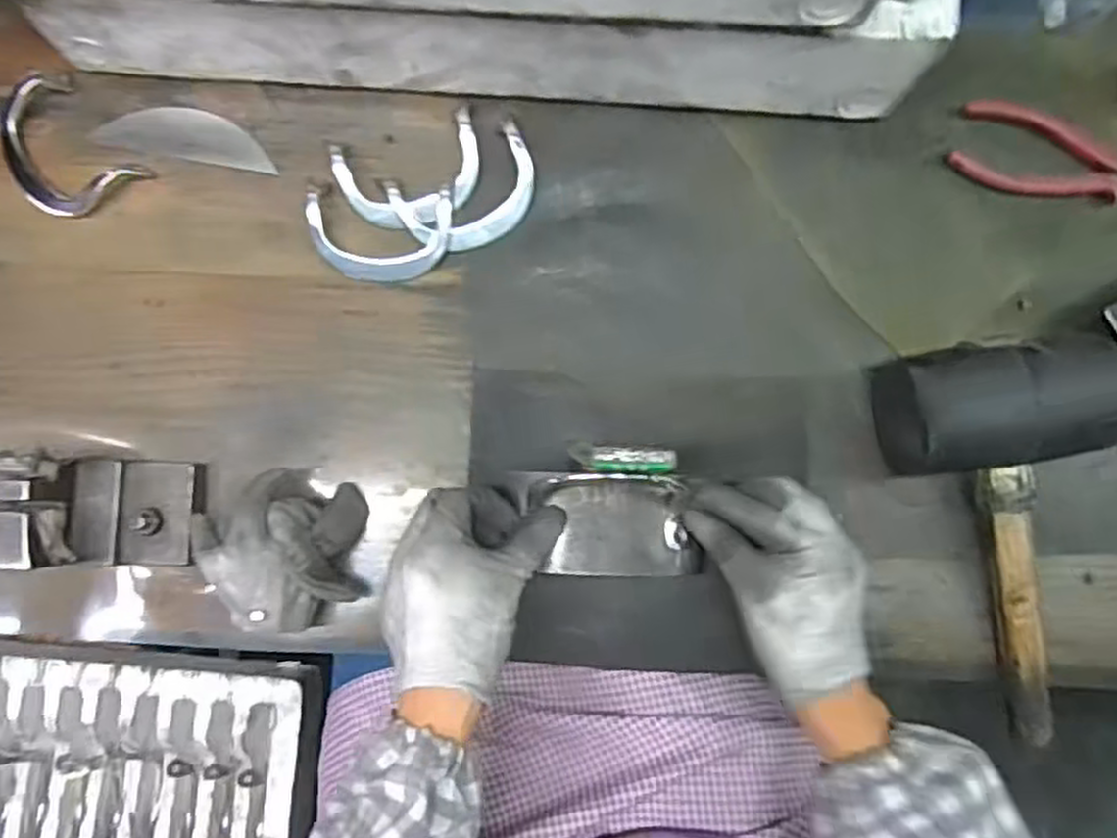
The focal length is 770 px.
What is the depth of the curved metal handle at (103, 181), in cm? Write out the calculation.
Edge pixels: (6, 99), (107, 203)
Actual size ≈ 9.6 cm
Size in the image = sqrt((107 - 6)^2 + (203 - 99)^2) = 145 px
Depth = focal length * actual size / size in the image = 770 * 9.6 / 145 = 51.0 cm
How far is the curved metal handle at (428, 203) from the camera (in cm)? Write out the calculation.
Edge pixels: (341, 194), (480, 153)
Actual size ≈ 9.3 cm
Size in the image = sqrt((480 - 341)^2 + (194 - 153)^2) = 145 px
Depth = focal length * actual size / size in the image = 770 * 9.3 / 145 = 49.4 cm
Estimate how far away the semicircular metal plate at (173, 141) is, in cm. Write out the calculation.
Edge pixels: (90, 137), (272, 161)
Actual size ≈ 12.3 cm
Size in the image = sqrt((272 - 90)^2 + (161 - 137)^2) = 184 px
Depth = focal length * actual size / size in the image = 770 * 12.3 / 184 = 51.5 cm
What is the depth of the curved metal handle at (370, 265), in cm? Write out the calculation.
Edge pixels: (309, 234), (450, 240)
Actual size ≈ 9.0 cm
Size in the image = sqrt((450 - 309)^2 + (240 - 234)^2) = 141 px
Depth = focal length * actual size / size in the image = 770 * 9.0 / 141 = 49.1 cm
